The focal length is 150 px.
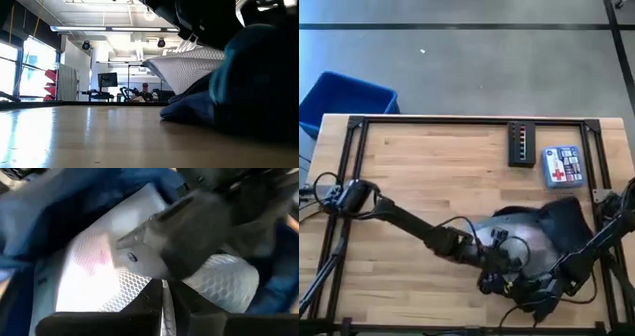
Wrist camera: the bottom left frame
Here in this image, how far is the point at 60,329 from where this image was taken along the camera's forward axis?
3.4 cm

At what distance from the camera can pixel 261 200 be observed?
0.274 ft

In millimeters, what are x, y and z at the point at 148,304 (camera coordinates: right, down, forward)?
(-1, 21, 61)

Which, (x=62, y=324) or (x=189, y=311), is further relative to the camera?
(x=189, y=311)

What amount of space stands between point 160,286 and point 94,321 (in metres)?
0.05

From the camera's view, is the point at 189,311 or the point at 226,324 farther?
the point at 189,311

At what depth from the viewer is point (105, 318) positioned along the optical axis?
1.32 inches

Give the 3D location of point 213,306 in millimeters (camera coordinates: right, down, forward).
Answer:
(26, 22, 61)

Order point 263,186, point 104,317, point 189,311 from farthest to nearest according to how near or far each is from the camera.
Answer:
1. point 263,186
2. point 189,311
3. point 104,317

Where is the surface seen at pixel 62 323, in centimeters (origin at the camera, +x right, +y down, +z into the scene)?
(-2.0, 1.6, 3.4)

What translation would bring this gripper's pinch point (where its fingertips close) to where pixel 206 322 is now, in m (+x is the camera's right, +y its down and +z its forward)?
(0.007, 0.002, -0.063)

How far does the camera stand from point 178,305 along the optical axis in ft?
0.24

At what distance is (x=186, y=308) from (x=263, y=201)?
0.244 ft

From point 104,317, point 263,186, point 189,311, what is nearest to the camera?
point 104,317

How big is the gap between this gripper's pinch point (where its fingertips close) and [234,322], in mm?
75

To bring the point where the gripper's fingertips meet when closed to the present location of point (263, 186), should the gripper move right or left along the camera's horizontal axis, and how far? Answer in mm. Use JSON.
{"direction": "right", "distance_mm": 54}

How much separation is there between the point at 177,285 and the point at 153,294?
0.062 feet

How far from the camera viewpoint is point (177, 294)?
74mm

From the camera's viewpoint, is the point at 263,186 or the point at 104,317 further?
the point at 263,186

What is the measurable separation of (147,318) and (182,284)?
5.4 centimetres

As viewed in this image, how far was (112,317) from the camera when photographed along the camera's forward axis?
33mm

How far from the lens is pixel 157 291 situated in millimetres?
75

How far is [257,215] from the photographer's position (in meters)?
0.08

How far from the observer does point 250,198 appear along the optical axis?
0.08 metres

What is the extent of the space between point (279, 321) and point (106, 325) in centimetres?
4.0
